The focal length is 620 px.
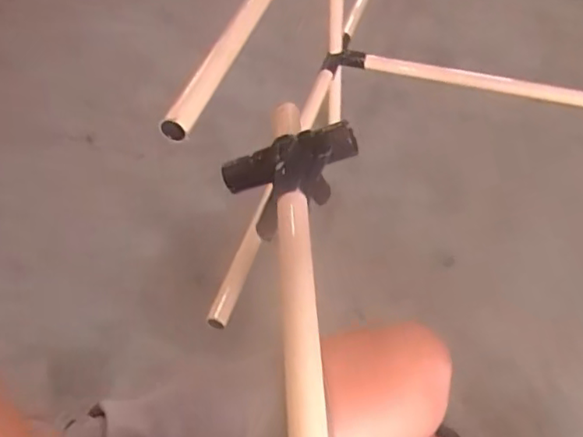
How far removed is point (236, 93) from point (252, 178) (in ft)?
2.926

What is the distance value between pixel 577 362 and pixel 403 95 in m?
0.643

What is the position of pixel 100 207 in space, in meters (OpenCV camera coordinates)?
(-0.388, -0.025, 1.263)

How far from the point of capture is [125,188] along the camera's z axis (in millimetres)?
1282

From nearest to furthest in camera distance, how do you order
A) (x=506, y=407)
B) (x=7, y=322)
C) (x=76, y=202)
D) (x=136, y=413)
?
(x=136, y=413) → (x=506, y=407) → (x=7, y=322) → (x=76, y=202)

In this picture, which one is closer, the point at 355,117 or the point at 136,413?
the point at 136,413

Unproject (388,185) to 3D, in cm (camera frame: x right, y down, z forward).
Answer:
(20.3, -7.1, 130.8)

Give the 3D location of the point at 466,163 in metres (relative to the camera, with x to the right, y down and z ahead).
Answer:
(0.373, -0.119, 1.329)

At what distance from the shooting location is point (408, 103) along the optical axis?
137.0 cm

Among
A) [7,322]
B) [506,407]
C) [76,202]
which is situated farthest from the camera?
[76,202]

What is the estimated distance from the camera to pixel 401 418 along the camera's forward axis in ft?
1.560

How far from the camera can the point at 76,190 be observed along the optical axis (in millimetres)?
1303

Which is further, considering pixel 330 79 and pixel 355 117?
pixel 355 117

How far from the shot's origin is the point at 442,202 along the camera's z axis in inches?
51.21

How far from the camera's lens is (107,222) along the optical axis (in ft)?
4.097

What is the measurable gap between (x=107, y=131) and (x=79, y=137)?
0.204 feet

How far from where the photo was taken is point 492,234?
125.1 cm

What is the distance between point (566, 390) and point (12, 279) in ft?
3.279

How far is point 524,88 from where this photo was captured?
111.5cm

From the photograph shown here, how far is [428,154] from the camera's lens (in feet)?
4.377

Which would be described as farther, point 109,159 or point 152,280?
point 109,159

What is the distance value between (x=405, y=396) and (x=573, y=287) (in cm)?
81.6

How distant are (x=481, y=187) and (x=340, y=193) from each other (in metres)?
0.296
